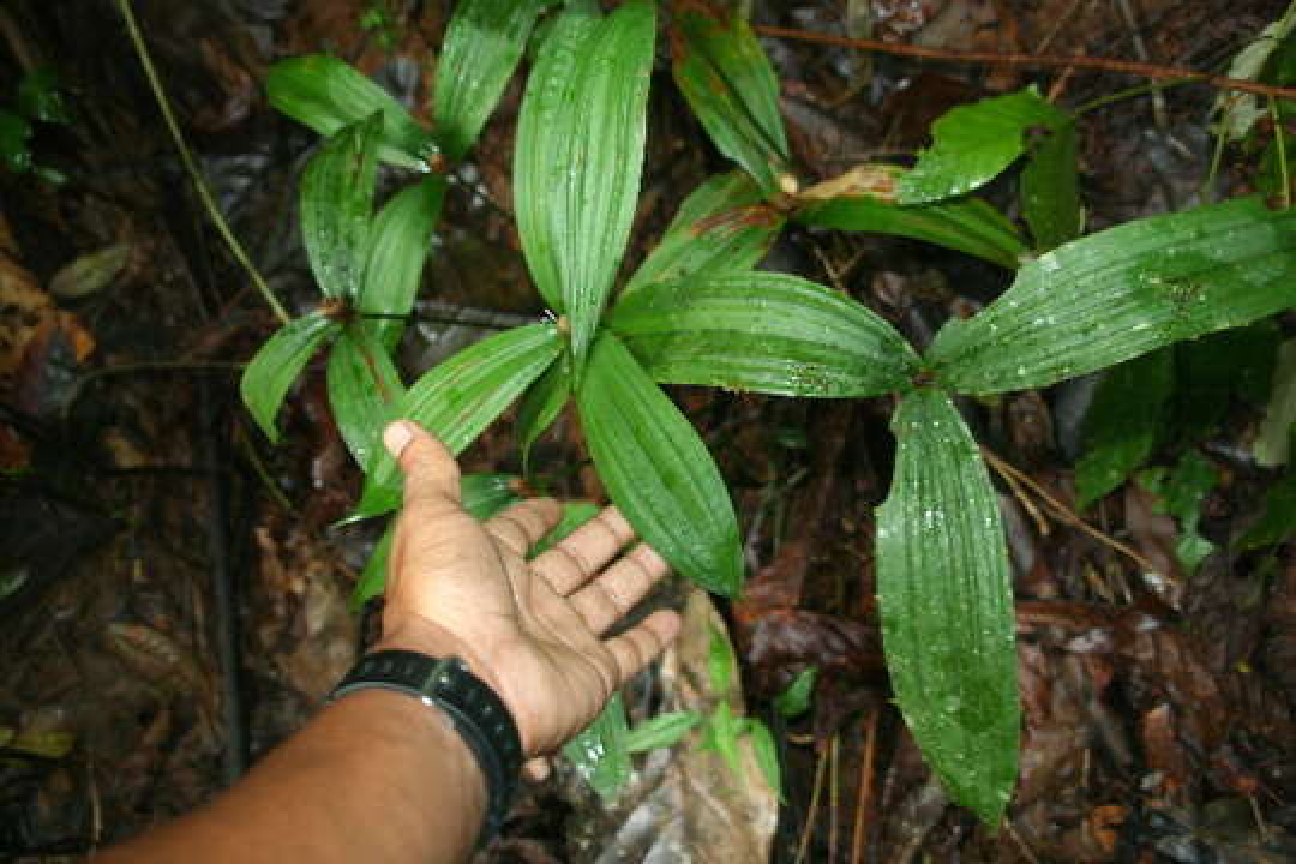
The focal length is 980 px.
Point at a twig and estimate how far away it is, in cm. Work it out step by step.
Location: (1066, 512)
Edge pixels: (982, 452), (1153, 572)
Size in the image = √((1153 - 982)² + (572 - 452)²) = 209 px
Physical size ≈ 10.8 cm
Distance = focal length × physical size / size in the image = 980 × 10.8 / 209 = 50.6 cm
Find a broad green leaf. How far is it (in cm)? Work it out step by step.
Location: (949, 606)
Edge pixels: (925, 390), (987, 822)
Size in the image = √((987 - 925)² + (822 - 390)²) = 436 px
Physical size ≈ 15.7 cm
Distance = focal length × physical size / size in the image = 980 × 15.7 / 436 = 35.3 cm
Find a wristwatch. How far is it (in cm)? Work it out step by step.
Location: (462, 711)
Edge pixels: (378, 651), (517, 778)
Size in the image = √((517 - 378)² + (778 - 651)²) = 188 px
Physical size ≈ 6.6 cm
Distance = focal length × physical size / size in the image = 980 × 6.6 / 188 = 34.4 cm
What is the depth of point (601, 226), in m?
0.382
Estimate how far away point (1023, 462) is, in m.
0.519
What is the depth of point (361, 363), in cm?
45.1
